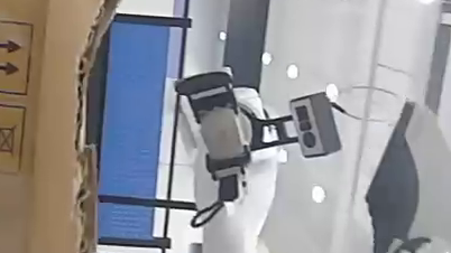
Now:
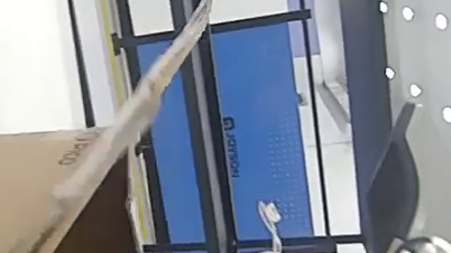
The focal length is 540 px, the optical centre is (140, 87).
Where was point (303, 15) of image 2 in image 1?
[185, 23]
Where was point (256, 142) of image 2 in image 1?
[115, 134]
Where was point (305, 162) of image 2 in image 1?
[156, 162]
